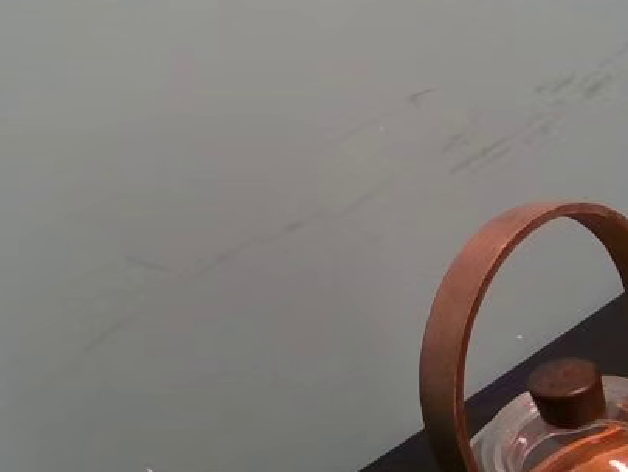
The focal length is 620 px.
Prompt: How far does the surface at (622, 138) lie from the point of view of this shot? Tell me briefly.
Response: Somewhere near 46.6 cm.

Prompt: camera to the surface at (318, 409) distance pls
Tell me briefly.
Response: Maybe 42.9 cm.

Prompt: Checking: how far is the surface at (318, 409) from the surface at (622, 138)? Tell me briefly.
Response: 30.6 cm or so.

